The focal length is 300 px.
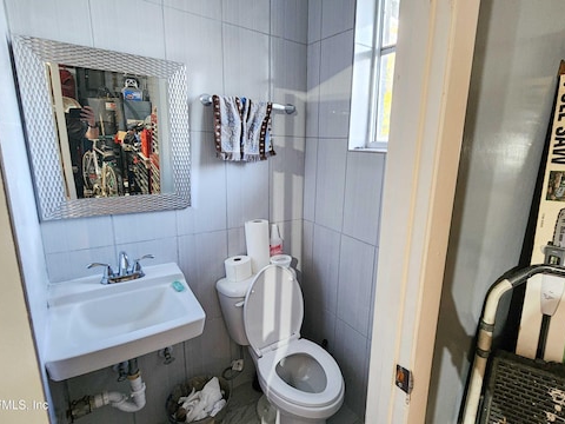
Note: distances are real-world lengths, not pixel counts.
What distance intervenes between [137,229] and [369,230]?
1139 millimetres

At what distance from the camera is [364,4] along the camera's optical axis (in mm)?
1461

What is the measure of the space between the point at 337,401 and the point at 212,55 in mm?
1779

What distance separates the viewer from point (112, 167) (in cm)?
144

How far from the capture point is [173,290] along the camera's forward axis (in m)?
1.46

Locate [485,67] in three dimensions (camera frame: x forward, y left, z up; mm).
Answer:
(529, -388, 275)

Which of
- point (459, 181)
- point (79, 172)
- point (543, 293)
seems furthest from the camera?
point (79, 172)

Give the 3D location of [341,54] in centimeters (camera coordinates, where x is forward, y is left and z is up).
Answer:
(155, -32, 83)

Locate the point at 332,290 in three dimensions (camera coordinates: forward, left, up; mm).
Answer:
(1793, -313, -476)

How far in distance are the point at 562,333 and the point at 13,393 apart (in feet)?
3.79

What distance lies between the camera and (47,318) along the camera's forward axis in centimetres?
118

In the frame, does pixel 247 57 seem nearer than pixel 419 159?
No

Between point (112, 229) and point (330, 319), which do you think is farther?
point (330, 319)

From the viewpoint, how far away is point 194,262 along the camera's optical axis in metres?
1.68

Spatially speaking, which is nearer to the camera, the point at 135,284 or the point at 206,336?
the point at 135,284

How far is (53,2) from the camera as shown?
4.11 feet

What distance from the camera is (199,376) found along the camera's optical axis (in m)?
1.78

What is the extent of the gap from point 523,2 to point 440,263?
552 millimetres

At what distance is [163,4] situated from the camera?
142cm

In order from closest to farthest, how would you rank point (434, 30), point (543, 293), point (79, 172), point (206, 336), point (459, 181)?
point (434, 30)
point (459, 181)
point (543, 293)
point (79, 172)
point (206, 336)

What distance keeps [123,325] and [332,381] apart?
1.01 m

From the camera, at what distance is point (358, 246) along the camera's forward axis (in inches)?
61.9

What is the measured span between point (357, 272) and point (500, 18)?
1.28m
